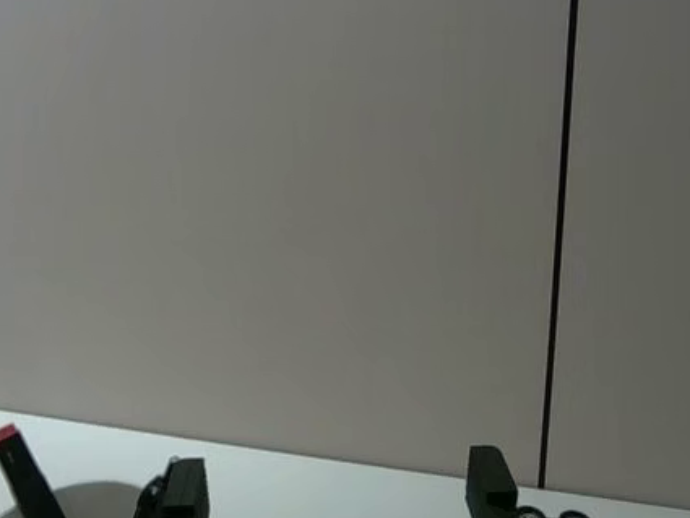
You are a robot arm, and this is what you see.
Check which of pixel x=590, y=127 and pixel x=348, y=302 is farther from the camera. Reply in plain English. That's pixel x=348, y=302.
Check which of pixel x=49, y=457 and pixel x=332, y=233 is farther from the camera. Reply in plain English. That's pixel x=49, y=457.
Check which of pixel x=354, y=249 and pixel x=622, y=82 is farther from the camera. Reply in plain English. That's pixel x=354, y=249.
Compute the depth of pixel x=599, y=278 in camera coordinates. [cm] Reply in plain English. About 41.9 cm from the camera.
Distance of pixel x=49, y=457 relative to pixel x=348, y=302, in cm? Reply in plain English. Looks like 29.5 cm.
